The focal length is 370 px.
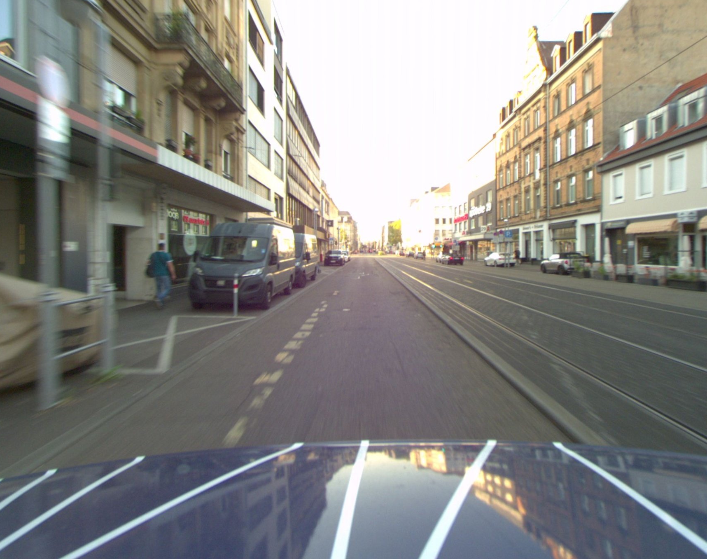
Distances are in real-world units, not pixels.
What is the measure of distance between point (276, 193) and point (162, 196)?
54.6 ft

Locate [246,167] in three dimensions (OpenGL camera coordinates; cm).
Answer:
(-619, 618, -2037)

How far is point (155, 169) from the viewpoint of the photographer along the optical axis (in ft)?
28.0

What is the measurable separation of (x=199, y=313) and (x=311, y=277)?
8698 millimetres

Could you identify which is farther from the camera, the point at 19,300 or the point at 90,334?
the point at 90,334

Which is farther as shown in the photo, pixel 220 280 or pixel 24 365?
pixel 220 280

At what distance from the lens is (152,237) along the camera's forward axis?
37.6ft

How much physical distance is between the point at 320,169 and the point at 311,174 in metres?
10.4

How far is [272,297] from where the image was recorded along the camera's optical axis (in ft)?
35.7

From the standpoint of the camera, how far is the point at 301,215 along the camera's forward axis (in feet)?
126

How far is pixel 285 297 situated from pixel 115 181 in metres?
6.24

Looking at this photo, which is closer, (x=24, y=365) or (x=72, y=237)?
(x=24, y=365)

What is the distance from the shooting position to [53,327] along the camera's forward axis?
158 inches

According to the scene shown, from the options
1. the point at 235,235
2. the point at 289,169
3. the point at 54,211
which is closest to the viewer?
the point at 54,211

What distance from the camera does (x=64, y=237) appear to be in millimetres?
8072

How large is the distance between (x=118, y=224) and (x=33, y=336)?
783cm

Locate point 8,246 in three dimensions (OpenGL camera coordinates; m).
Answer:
(-7.78, 0.74, -8.40)

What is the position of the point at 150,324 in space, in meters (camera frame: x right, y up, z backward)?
(-4.79, -1.01, -8.78)

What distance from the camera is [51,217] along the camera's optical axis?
7866mm

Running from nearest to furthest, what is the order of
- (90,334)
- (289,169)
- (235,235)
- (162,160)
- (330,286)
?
(90,334)
(162,160)
(235,235)
(330,286)
(289,169)

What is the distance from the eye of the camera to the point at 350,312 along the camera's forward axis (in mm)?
10338

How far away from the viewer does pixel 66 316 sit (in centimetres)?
396

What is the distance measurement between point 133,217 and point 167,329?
478cm
